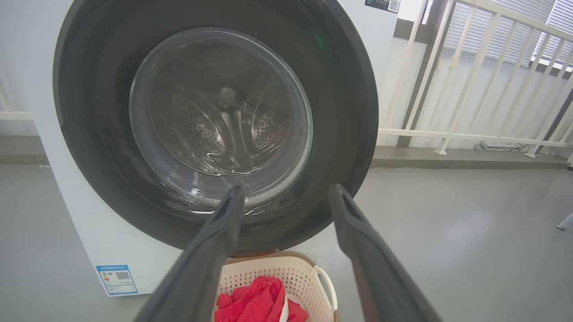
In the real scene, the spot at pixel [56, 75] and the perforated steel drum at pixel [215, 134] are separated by 9.4 inches, point to point.
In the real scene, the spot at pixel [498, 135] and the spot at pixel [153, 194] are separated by 94.0 inches, point to point.
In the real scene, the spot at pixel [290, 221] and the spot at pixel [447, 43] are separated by 63.8 inches, point to point.
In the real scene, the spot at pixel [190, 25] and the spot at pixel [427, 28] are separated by 62.9 inches, point to point.
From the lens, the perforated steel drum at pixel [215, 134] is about 17.1 inches away.
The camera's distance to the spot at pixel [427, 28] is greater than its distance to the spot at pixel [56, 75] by 42.5 inches.
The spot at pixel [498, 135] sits 67.2 inches from the camera.
